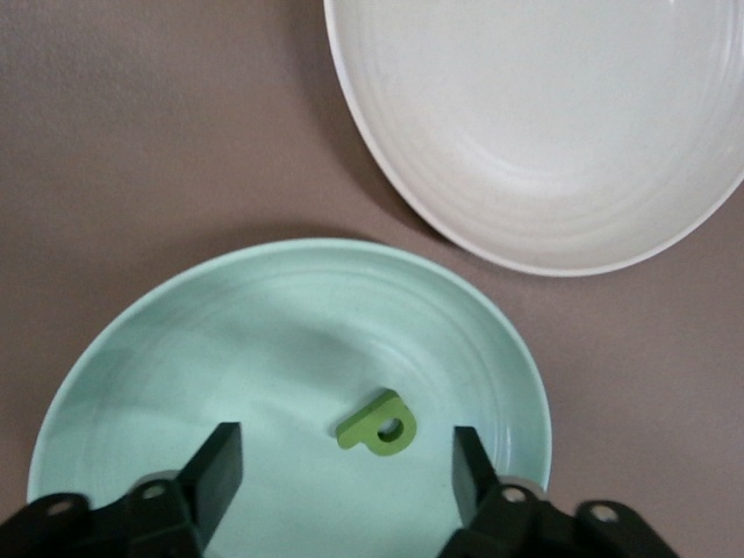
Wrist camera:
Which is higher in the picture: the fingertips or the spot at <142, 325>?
In the picture, the spot at <142, 325> appears higher than the fingertips.

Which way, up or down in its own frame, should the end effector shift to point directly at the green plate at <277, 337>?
Move the gripper up.

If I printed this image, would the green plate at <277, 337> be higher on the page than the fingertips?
Yes.

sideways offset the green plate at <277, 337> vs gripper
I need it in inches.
Approximately 1.1 inches to the left.

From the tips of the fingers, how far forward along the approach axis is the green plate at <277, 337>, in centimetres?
Approx. 1.9 centimetres.

